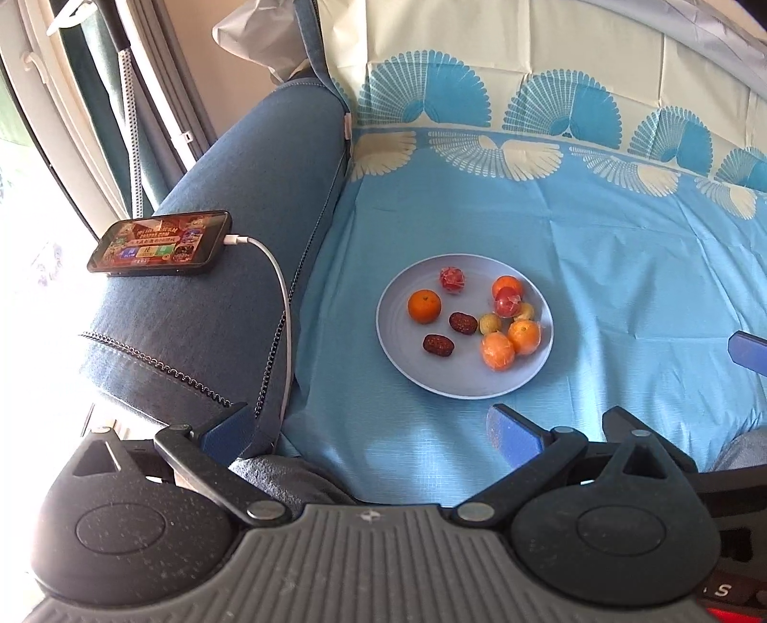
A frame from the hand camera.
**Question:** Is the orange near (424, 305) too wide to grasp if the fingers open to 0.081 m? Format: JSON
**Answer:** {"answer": false}

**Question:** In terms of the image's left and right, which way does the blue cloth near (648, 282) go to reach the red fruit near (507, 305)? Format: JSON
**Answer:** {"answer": "left"}

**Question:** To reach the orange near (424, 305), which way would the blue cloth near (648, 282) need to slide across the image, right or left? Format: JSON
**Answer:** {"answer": "left"}

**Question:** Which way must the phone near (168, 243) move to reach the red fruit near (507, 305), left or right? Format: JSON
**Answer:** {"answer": "right"}

